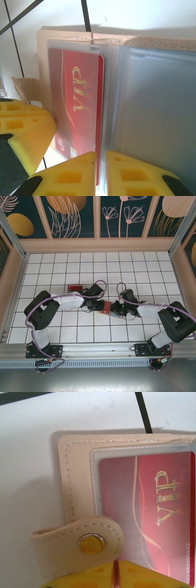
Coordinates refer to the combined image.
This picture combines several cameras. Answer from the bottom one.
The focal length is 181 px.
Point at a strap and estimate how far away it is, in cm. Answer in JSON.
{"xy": [91, 543], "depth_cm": 7.9}
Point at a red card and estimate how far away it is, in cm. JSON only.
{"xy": [146, 511], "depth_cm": 9.5}
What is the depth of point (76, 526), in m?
0.08
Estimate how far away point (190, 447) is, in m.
0.10
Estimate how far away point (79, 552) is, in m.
0.08
